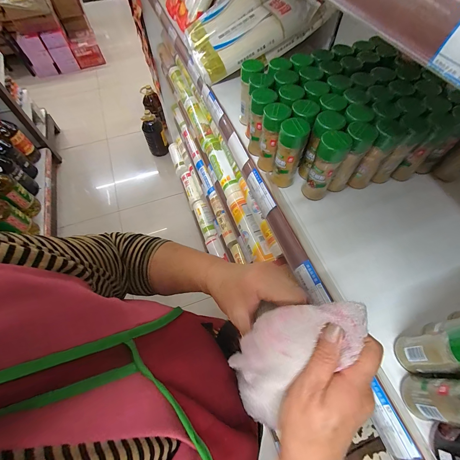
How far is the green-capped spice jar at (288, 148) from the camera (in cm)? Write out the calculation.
Edge pixels: (298, 118), (280, 187)
Real size ~ 11.3 cm
Apparent size = sqrt((298 - 280)**2 + (187 - 118)**2) = 71 px
Focal length ~ 240 px
Distance from the camera = focal length * real size / apparent size = 240 * 11.3 / 71 = 38.2 cm
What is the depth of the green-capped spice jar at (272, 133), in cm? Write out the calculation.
Edge pixels: (281, 102), (258, 168)
Real size ~ 11.4 cm
Apparent size = sqrt((281 - 258)**2 + (168 - 102)**2) = 70 px
Distance from the camera = focal length * real size / apparent size = 240 * 11.4 / 70 = 39.1 cm
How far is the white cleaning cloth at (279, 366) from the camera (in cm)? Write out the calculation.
Edge pixels: (244, 410), (364, 305)
Real size ~ 15.1 cm
Apparent size = sqrt((364 - 244)**2 + (410 - 305)**2) = 159 px
Distance from the camera = focal length * real size / apparent size = 240 * 15.1 / 159 = 22.8 cm
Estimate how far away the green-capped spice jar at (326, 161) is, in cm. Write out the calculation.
Edge pixels: (341, 131), (311, 200)
Real size ~ 11.6 cm
Apparent size = sqrt((341 - 311)**2 + (200 - 131)**2) = 75 px
Distance from the camera = focal length * real size / apparent size = 240 * 11.6 / 75 = 37.1 cm
